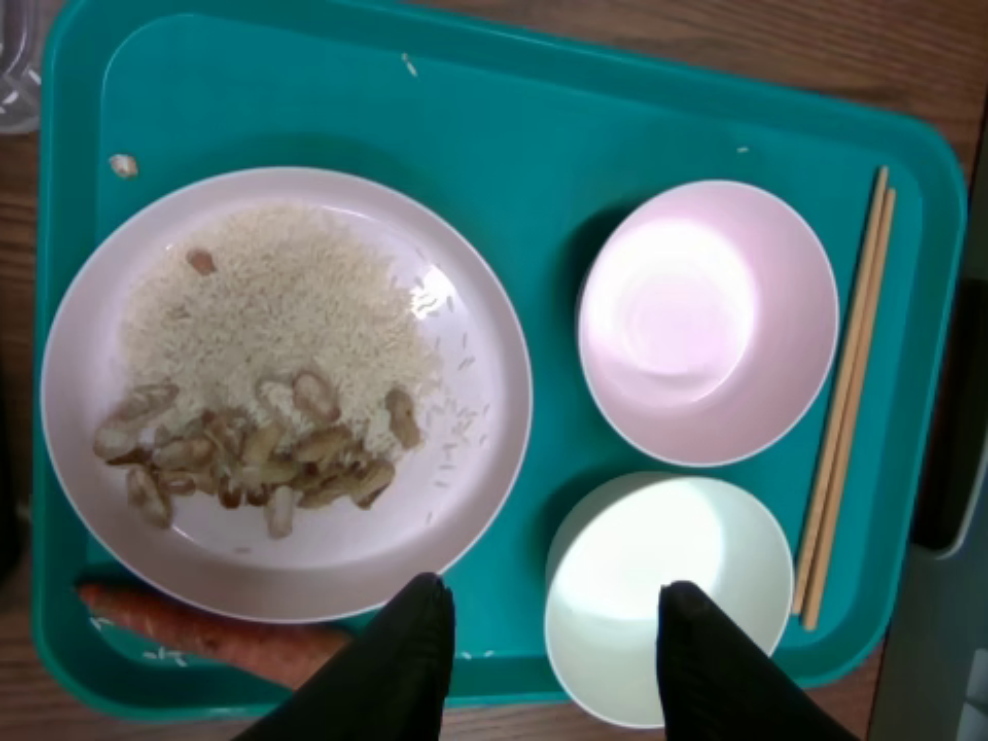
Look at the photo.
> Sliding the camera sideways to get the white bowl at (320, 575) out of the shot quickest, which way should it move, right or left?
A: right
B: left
A
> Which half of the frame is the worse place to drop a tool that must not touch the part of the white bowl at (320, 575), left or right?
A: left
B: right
A
